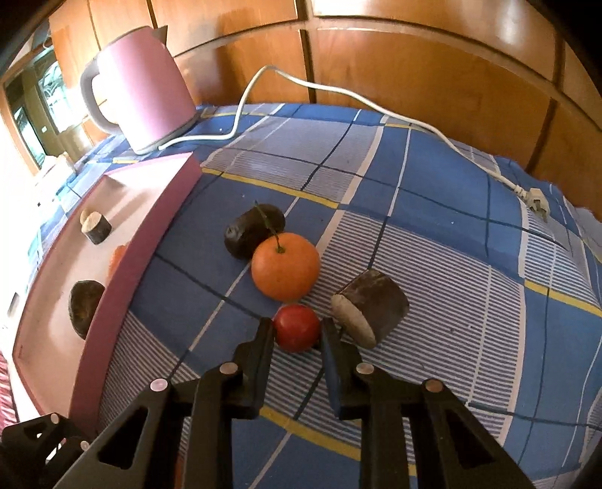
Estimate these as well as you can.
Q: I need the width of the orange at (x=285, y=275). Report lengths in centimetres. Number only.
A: 3.8
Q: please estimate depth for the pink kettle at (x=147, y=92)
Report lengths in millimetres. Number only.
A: 232
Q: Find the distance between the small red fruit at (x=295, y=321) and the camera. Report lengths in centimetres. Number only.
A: 11.2
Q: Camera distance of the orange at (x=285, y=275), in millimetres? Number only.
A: 122
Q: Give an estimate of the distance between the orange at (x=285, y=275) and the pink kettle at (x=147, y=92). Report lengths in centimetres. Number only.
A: 37.4
